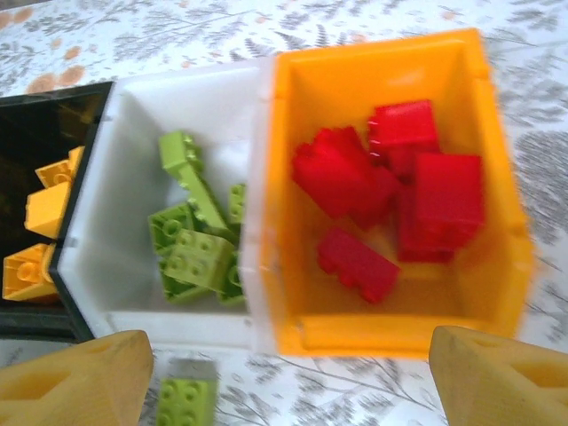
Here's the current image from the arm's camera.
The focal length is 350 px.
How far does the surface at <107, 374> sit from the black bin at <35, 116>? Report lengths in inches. Roughly 11.1 inches
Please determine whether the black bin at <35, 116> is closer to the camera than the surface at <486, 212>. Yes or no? No
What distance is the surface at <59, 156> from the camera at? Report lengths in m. Roughly 0.322 metres
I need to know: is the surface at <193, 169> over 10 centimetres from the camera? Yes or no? Yes
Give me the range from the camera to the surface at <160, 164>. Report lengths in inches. Roughly 11.1 inches
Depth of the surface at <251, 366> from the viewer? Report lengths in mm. Roughly 229 millimetres
